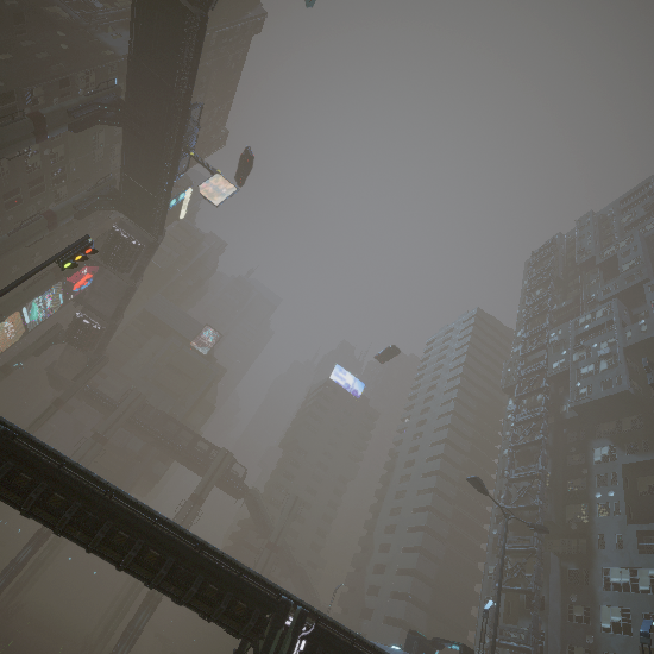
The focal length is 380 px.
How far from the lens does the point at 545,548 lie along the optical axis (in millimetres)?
37778

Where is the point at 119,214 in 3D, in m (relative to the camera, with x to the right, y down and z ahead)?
(-24.66, -13.17, 45.92)

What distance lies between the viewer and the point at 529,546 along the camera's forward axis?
35785mm

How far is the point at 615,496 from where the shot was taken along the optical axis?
34812 millimetres

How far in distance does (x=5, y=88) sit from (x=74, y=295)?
38.7 metres

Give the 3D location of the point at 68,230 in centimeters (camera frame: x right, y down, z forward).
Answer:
(-3397, -1253, 5067)

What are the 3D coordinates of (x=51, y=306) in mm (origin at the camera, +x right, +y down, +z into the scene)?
(-43076, -3033, 59852)

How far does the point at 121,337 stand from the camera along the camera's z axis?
79.6 m

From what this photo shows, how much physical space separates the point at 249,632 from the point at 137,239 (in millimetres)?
43831

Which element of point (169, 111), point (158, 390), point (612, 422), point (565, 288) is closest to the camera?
point (169, 111)

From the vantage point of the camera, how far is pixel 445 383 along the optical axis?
75.6m

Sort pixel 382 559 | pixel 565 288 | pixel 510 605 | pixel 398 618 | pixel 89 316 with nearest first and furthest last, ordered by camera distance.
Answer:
pixel 510 605
pixel 398 618
pixel 89 316
pixel 382 559
pixel 565 288

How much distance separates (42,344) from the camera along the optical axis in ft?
170

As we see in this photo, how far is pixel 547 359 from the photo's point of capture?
167 ft

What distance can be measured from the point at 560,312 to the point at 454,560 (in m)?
41.3

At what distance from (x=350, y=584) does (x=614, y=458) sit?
43.4m

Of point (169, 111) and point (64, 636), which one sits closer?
point (169, 111)

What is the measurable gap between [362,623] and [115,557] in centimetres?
5151

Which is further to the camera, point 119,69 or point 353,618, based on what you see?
point 353,618

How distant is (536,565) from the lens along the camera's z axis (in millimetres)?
33789

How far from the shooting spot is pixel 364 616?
171 feet

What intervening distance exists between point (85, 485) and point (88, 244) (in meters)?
13.9

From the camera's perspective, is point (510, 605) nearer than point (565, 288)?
Yes
